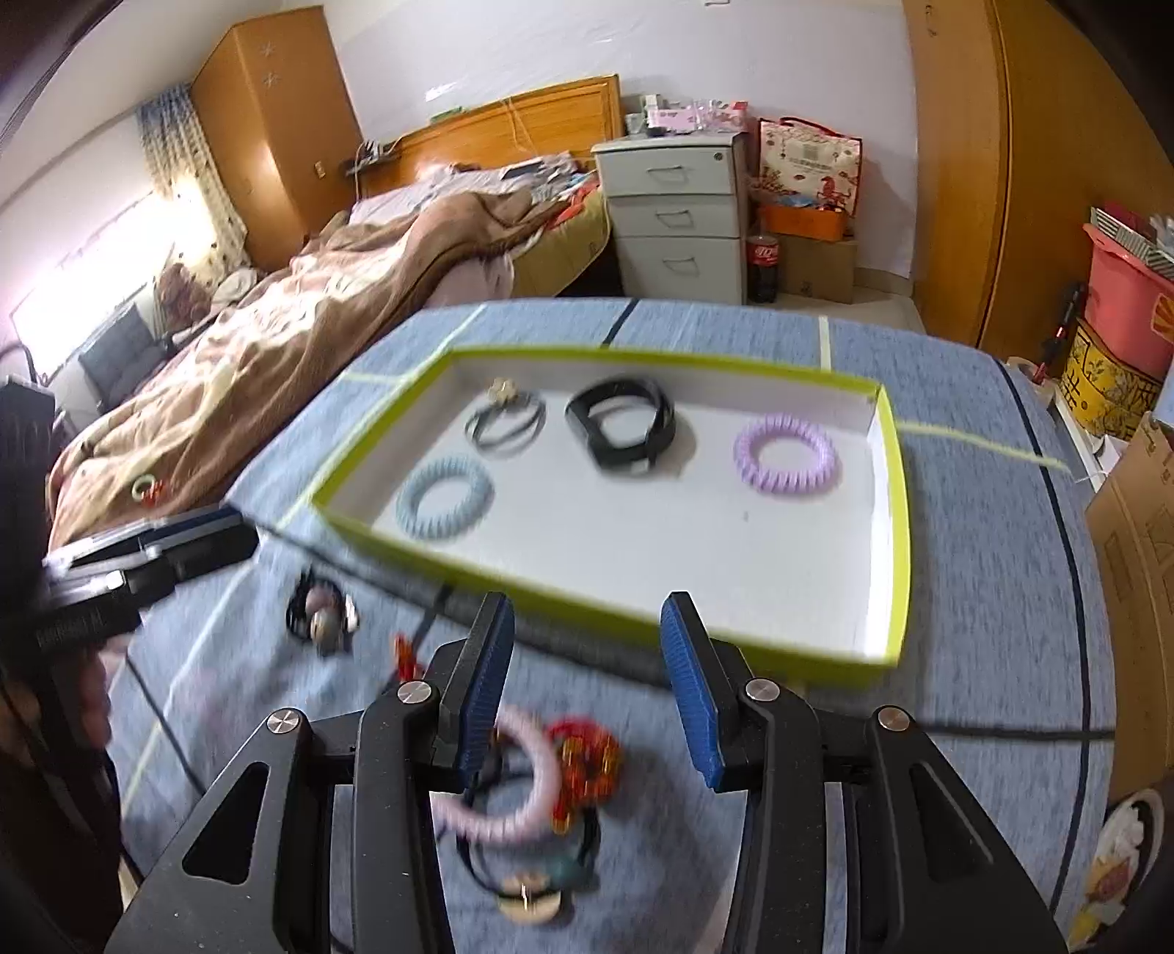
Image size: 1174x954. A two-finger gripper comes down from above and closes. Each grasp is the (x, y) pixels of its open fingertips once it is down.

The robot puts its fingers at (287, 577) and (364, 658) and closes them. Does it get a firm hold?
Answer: Yes

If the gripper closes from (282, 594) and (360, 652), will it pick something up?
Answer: Yes

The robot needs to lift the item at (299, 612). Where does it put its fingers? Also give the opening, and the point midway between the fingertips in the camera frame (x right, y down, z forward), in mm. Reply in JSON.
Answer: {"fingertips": [[286, 581], [365, 652]], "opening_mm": 85, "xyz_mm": [-137, 62, 200]}

